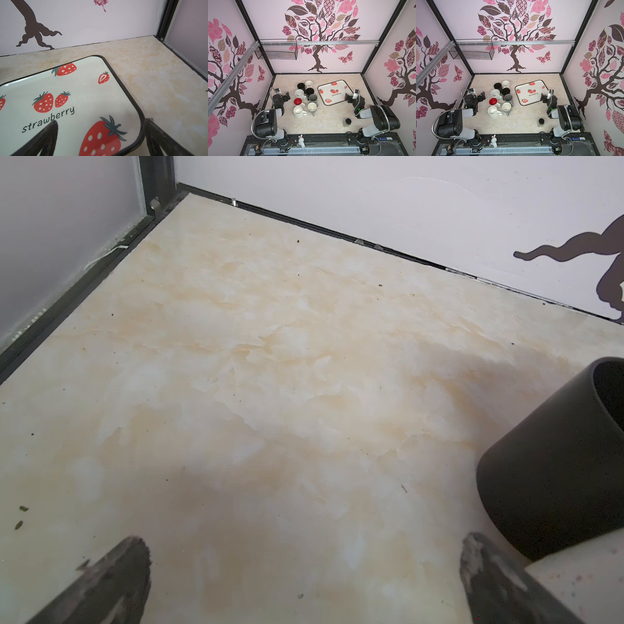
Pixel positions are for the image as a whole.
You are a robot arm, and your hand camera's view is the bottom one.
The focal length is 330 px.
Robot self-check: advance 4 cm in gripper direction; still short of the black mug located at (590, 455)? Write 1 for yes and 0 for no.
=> 1
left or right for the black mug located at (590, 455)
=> right
